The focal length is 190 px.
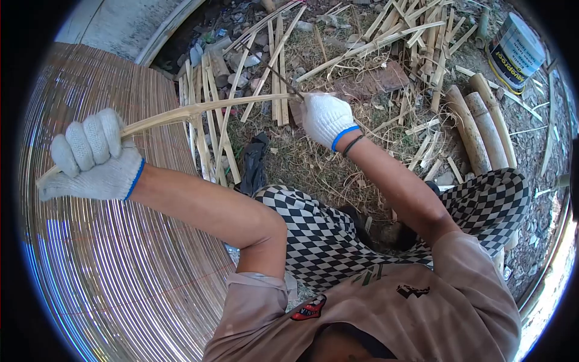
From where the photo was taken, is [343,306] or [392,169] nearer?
[343,306]

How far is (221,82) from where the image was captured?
2.908 feet

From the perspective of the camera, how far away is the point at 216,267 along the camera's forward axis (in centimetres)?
57.0

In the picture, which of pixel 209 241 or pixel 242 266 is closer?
pixel 242 266

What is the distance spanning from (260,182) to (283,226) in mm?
444

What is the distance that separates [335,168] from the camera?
684mm

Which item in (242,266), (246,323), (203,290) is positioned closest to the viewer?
(246,323)

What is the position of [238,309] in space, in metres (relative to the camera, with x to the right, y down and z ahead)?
(-0.090, 0.184, 0.202)

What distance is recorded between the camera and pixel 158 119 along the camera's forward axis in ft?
0.561

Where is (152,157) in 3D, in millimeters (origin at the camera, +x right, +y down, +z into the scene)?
(-564, -81, 527)

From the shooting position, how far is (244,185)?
2.088ft

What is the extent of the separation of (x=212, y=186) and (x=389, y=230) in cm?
62.2

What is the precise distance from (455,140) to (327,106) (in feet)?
2.037

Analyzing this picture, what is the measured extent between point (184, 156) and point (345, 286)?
791mm

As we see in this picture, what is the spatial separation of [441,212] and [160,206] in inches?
16.74

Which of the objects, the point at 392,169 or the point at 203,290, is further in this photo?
the point at 203,290

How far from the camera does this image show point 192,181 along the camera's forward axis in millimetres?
212

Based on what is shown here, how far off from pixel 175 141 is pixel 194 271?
56.2cm

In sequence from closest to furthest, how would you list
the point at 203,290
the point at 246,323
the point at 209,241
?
the point at 246,323 → the point at 203,290 → the point at 209,241

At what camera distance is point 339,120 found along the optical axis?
310mm

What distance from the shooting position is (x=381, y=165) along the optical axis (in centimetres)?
28.9

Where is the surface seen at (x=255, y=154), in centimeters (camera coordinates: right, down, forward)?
(-15.6, -8.3, 60.4)

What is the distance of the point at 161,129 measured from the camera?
626 mm
